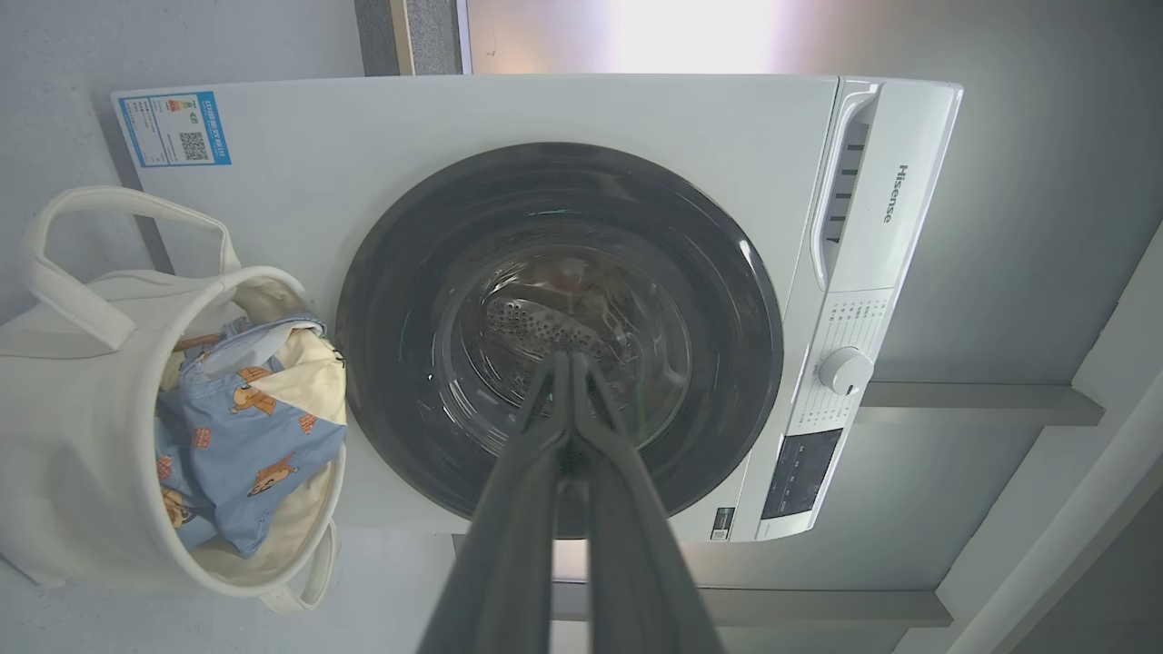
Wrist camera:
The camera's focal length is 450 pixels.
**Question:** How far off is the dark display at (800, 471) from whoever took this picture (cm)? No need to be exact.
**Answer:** 60 cm

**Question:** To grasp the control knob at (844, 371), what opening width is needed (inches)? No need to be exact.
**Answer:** 2 in

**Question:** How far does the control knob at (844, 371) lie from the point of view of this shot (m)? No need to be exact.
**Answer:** 0.50 m

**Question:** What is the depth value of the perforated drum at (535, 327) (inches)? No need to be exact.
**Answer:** 22 in

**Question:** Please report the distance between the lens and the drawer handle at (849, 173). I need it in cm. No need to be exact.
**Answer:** 43 cm

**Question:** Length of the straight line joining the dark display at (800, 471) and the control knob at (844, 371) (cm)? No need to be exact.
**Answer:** 18 cm

